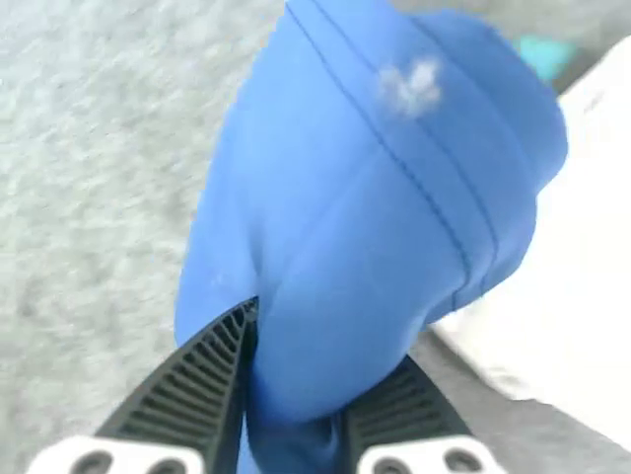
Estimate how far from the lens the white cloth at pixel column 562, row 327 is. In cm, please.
Approximately 19 centimeters.

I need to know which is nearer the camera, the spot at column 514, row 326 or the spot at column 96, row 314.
The spot at column 514, row 326.

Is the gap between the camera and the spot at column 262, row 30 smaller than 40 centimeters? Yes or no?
Yes.

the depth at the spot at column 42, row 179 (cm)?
Approximately 27 centimeters.

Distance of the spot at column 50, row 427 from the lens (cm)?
Approximately 27 centimeters.

